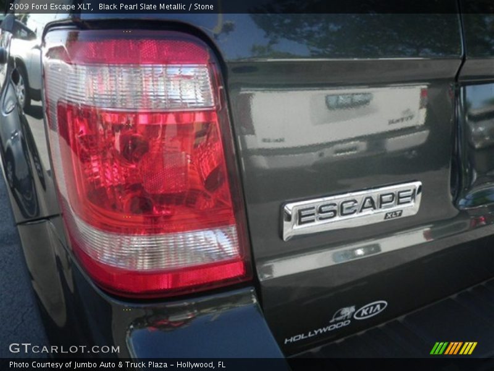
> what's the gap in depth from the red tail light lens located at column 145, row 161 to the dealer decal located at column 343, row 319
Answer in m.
~0.200 meters.
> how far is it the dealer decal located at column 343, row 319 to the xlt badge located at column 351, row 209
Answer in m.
~0.185 meters.
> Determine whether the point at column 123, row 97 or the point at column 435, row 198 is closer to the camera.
The point at column 123, row 97.
